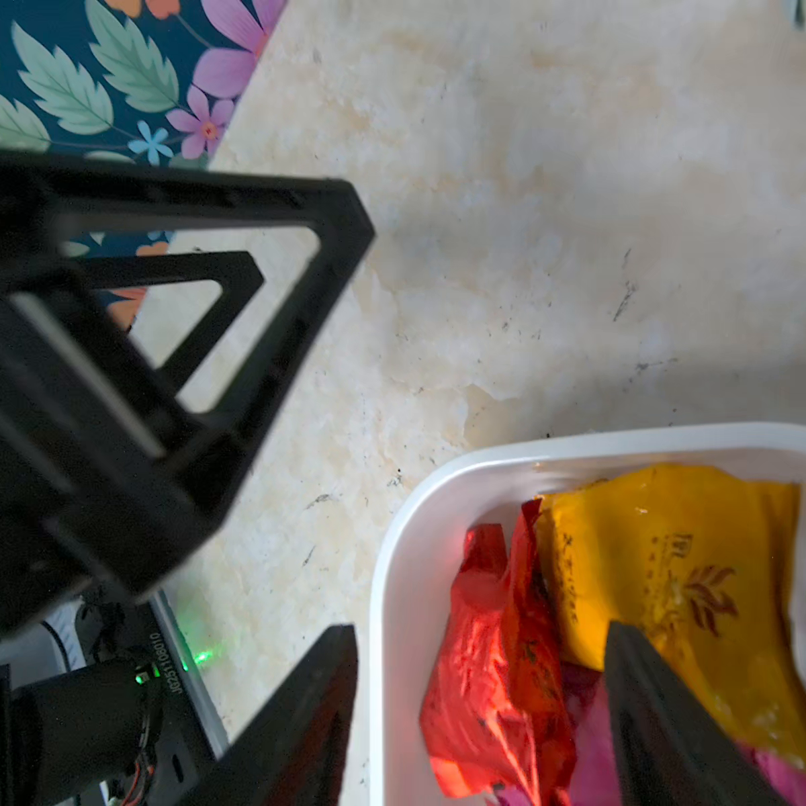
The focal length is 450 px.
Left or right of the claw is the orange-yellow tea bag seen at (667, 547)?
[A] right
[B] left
[A] right

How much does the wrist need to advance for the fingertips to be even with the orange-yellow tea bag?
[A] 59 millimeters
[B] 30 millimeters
[B] 30 millimeters

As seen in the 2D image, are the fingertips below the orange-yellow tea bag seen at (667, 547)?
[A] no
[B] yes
[B] yes

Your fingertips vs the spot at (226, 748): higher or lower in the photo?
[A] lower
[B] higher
[B] higher

